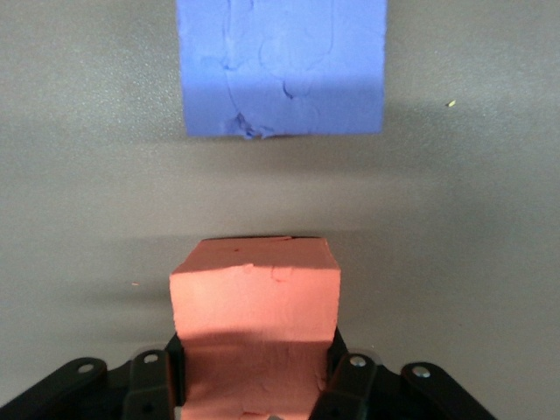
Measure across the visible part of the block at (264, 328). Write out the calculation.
True size ~ 5.6 cm
Opposite edges: (176, 328), (334, 328)
Apparent size = 334 - 176 = 158 px
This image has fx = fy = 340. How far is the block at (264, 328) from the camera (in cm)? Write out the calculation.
Distance from the camera = focal length * true size / apparent size = 340 * 5.6 / 158 = 12.1 cm
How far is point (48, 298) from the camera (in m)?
0.181
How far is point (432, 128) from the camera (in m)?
0.164
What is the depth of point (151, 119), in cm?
15.8
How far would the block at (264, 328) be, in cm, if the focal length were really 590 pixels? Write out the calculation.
Distance from the camera = focal length * true size / apparent size = 590 * 5.6 / 158 = 20.9 cm
